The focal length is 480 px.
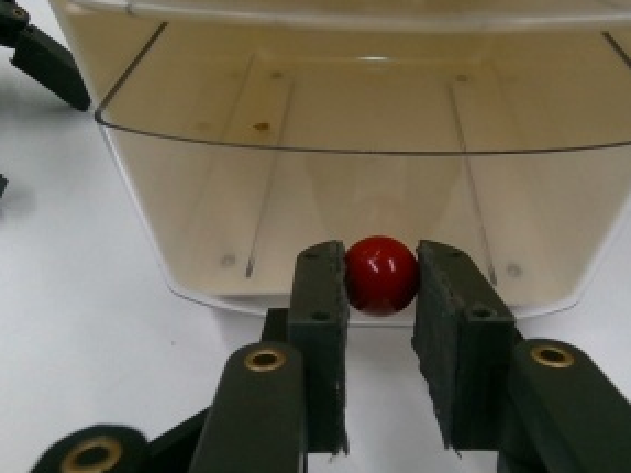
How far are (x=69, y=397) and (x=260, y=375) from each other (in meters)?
0.11

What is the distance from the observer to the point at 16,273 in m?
0.18

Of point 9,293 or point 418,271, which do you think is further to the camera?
point 9,293

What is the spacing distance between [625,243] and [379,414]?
0.407 feet

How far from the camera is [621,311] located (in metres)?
0.16

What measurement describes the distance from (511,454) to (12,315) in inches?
6.62

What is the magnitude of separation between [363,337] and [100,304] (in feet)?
0.31

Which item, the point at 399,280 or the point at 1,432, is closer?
the point at 399,280

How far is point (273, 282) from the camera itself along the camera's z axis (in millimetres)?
152

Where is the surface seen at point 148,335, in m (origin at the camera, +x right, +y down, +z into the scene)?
(-0.056, 0.033, 0.162)

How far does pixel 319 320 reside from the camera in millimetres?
72

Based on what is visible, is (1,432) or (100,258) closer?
(1,432)

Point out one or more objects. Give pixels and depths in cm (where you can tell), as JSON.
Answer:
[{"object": "small red ball-shaped knob", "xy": [379, 276], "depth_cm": 9.4}, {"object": "lowest clear drawer", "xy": [390, 203]}]

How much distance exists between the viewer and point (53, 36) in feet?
1.06

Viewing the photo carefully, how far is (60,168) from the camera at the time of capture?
0.744 feet

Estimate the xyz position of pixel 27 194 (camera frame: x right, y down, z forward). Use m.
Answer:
(-0.126, -0.018, 0.214)

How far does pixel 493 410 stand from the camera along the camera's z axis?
0.245 ft

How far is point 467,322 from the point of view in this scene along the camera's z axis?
0.07 m
